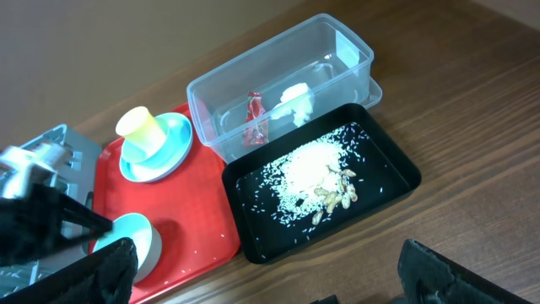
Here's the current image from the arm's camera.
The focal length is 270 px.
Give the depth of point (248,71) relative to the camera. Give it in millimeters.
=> 560mm.
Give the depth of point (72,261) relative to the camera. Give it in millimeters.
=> 471mm.
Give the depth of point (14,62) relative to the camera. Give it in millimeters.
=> 650mm.
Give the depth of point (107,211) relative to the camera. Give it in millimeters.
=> 564mm.
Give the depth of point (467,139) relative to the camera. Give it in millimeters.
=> 406mm.
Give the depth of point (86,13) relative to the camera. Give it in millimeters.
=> 625mm.
